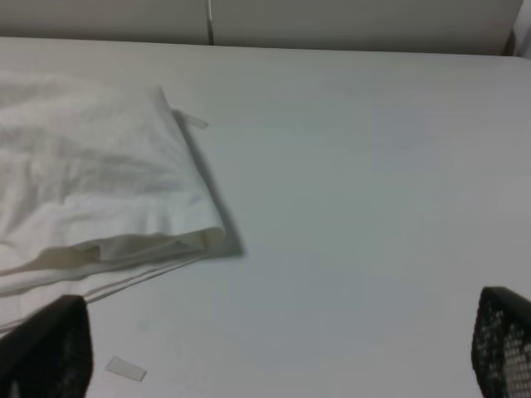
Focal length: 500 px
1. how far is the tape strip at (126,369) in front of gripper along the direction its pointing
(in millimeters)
173mm.
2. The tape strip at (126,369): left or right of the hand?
Left.
